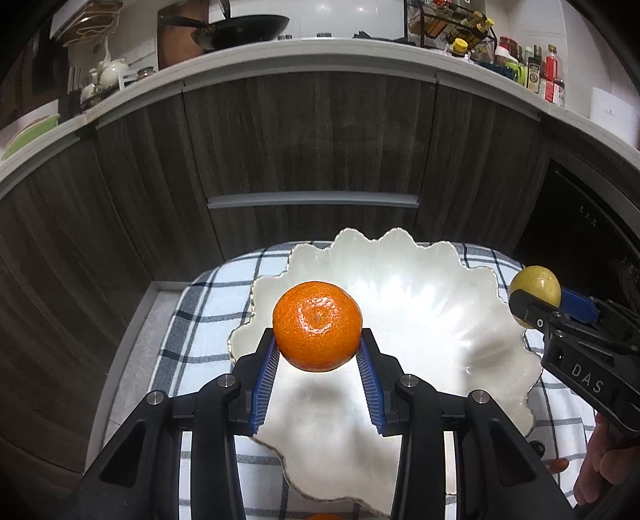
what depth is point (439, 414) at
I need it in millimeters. 58 millimetres
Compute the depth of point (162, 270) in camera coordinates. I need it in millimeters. 824 millimetres
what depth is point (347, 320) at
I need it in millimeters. 106 millimetres
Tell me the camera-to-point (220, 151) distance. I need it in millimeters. 523 millimetres
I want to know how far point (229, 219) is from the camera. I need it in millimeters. 665 millimetres
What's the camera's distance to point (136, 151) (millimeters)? 492 millimetres
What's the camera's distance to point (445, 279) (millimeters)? 263 millimetres
